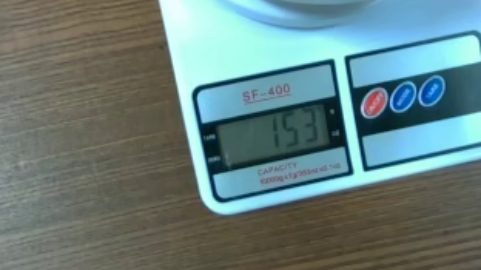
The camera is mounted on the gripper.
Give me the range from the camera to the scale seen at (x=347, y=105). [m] 0.237 m
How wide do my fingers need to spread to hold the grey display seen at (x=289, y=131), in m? 0.020 m
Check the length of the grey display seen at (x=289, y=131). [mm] 50 mm
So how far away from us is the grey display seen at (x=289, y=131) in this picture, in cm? 23.6 cm
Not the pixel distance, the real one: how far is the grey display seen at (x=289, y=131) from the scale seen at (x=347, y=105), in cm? 3.0 cm
